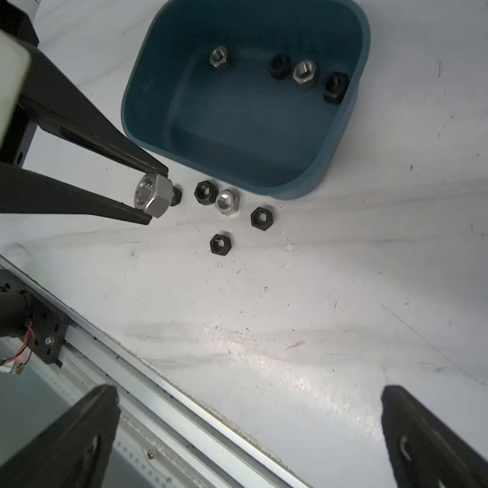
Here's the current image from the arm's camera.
* **axial distance tip to the dark teal storage box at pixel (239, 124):** 27.7 centimetres
* **TCP vertical move in camera frame for the dark teal storage box:** up
* **the dark teal storage box horizontal side vs hand:** left
* **the black nut at pixel (337, 82) depth estimate:** 26.7 centimetres
